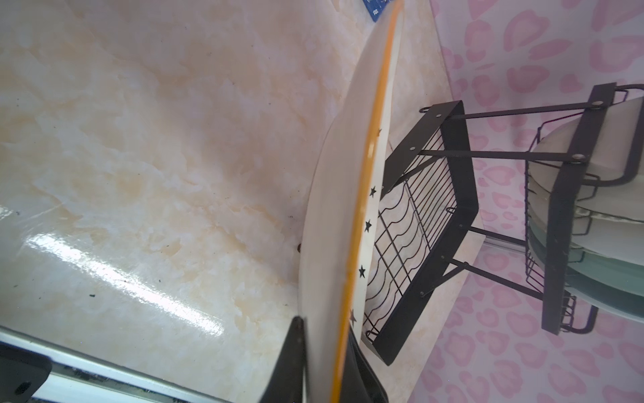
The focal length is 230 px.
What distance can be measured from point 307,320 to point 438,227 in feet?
1.953

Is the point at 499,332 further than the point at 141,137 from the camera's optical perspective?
Yes

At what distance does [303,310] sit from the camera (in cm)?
9.5

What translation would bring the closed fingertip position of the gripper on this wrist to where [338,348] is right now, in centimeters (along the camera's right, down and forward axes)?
(0.8, -1.1, -2.9)

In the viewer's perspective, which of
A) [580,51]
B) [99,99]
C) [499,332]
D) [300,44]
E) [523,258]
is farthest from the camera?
[523,258]

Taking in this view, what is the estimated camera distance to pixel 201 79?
0.239 metres

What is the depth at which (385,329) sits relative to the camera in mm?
465

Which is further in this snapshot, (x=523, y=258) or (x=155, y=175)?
(x=523, y=258)

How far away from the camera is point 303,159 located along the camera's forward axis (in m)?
0.326

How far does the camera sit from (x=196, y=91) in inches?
9.34

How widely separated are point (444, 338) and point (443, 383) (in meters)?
0.118

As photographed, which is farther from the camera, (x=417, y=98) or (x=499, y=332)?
(x=499, y=332)

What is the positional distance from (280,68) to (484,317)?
0.894m

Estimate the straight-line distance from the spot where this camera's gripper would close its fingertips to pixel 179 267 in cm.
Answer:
22.1

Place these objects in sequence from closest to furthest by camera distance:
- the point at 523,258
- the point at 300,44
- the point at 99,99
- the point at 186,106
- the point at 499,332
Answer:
the point at 99,99 → the point at 186,106 → the point at 300,44 → the point at 499,332 → the point at 523,258

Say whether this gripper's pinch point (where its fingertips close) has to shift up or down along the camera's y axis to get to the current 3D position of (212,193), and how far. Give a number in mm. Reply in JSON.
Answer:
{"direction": "up", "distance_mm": 59}

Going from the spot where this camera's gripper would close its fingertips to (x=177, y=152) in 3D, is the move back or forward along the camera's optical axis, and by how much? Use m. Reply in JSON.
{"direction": "forward", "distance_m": 0.142}

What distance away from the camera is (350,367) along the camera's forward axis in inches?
2.57

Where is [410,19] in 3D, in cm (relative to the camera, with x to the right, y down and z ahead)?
(17.8, -31.0, 41.1)

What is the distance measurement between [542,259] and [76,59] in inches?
21.28

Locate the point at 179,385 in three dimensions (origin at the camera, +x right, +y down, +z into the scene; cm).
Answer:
(-16.3, 21.0, 27.4)

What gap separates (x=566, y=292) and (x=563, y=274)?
0.064 meters

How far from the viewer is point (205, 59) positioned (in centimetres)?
23.8

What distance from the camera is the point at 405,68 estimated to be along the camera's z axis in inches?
16.67

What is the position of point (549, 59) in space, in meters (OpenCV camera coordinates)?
(0.442, -0.246, 0.419)

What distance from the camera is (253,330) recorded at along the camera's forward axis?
1.056ft

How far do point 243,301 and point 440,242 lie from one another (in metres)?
0.467
